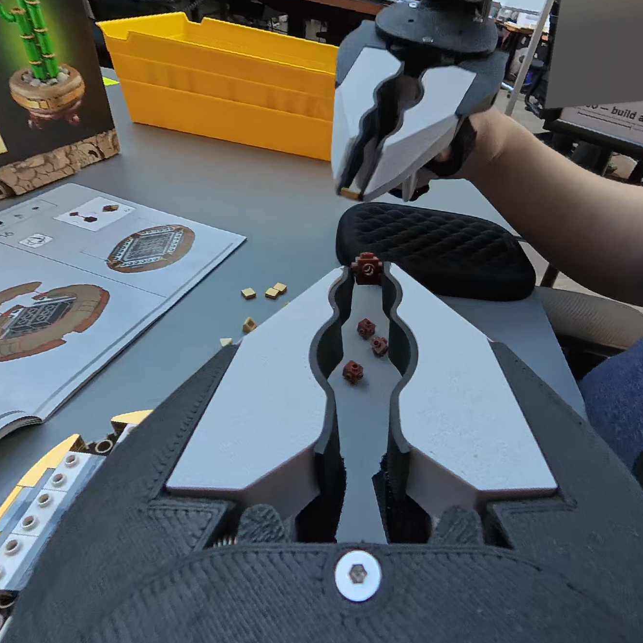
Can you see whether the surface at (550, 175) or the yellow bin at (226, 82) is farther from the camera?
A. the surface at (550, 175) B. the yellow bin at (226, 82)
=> B
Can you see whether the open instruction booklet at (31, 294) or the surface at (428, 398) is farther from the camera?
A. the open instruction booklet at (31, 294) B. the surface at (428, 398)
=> A
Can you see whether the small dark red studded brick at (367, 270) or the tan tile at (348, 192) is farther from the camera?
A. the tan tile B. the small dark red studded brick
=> A
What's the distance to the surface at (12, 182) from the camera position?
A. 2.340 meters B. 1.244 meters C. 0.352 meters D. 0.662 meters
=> C
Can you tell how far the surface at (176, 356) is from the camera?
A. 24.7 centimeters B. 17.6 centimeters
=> A
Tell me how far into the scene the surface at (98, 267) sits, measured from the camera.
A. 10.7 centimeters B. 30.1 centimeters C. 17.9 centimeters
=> B
